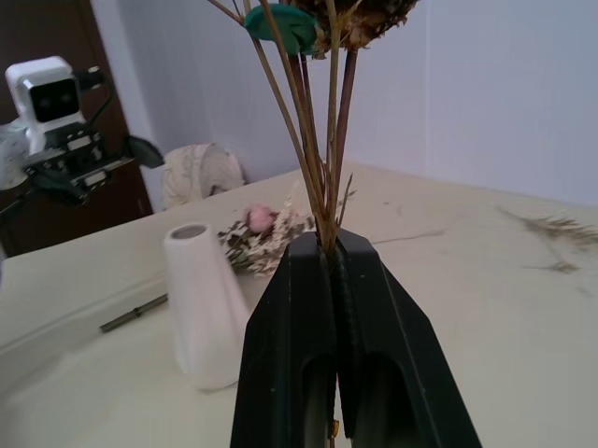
**which is nearer, the point at 434,246 or the point at 228,313
Return JSON.**
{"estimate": "point at 228,313"}

**From the camera's point of view, is the point at 255,273 more than 7 inches away? Return JSON.**
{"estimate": true}

**Straight-line distance, the point at 255,273 to the point at 228,313? Use inches. Return JSON.**
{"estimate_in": 6.8}

**Would you say the point at 332,164 sits under 2 inches away from the camera? Return JSON.**
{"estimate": false}

**Let me know the depth of the point at 33,127. Use inches. Return JSON.**
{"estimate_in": 12.5}

**What's the camera depth reading for the point at 49,376? Use inches. Return JSON.**
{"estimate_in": 13.6}

**How far is the point at 233,312 from me, looking through this camera? Use inches. Return JSON.**
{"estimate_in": 12.1}

